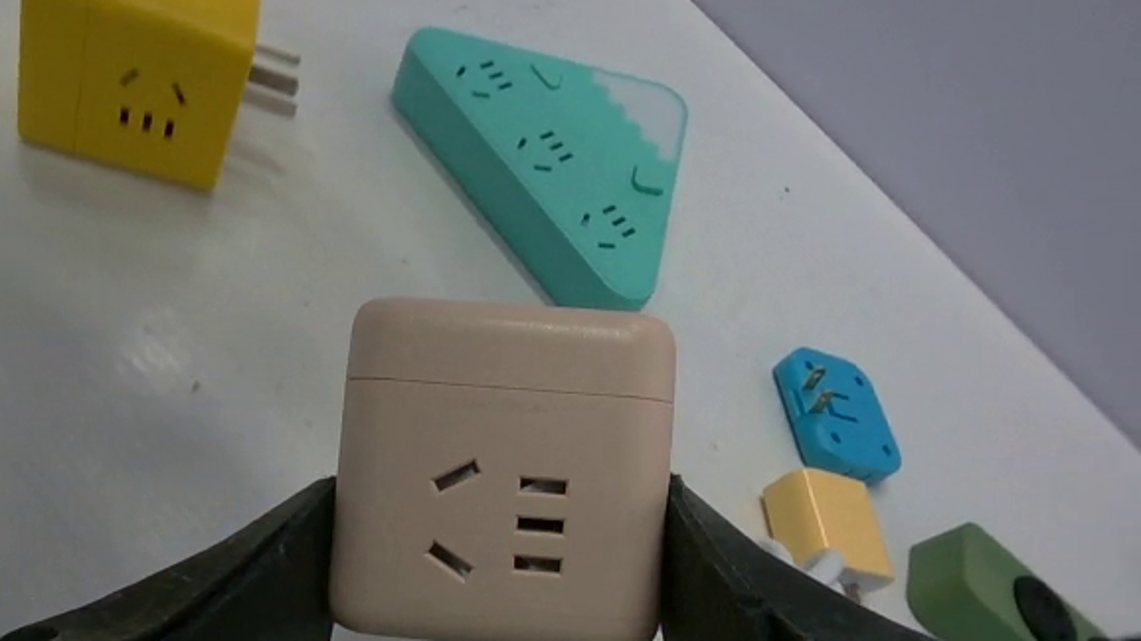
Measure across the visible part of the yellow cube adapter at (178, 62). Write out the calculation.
Real size ≈ 8.1 cm
Opposite edges: (20, 62), (295, 62)
Apparent size = 295 - 20 = 275 px
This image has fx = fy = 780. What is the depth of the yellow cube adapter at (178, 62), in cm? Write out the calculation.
Distance = focal length · real size / apparent size = 780 · 8.1 / 275 = 23.0 cm
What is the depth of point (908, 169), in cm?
57.9
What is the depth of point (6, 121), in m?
0.24
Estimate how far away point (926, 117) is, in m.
0.56
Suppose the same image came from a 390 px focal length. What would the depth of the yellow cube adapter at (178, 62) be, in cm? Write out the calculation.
Distance = focal length · real size / apparent size = 390 · 8.1 / 275 = 11.5 cm
